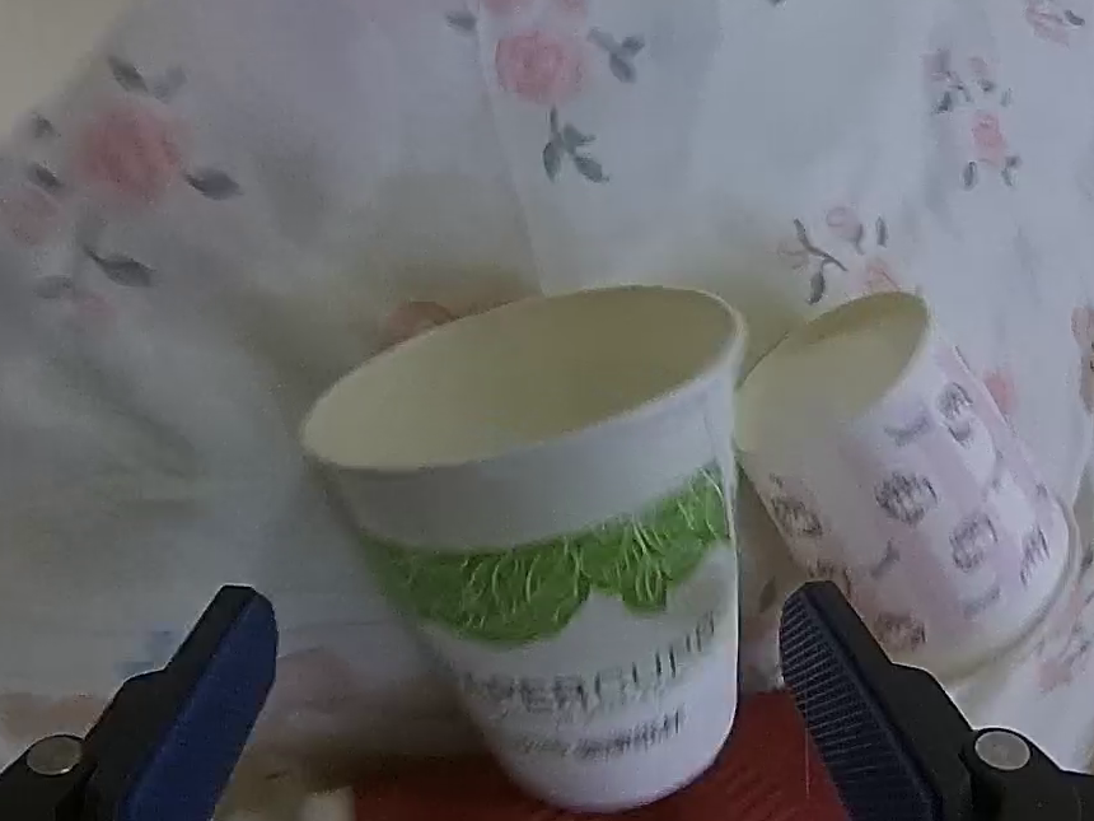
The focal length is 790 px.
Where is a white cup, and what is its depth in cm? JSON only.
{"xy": [536, 469], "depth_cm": 9.9}
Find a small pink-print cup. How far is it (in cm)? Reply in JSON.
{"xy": [889, 469], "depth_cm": 13.7}
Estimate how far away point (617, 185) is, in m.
0.169
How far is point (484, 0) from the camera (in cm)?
15.4
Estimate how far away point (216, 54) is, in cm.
13.8
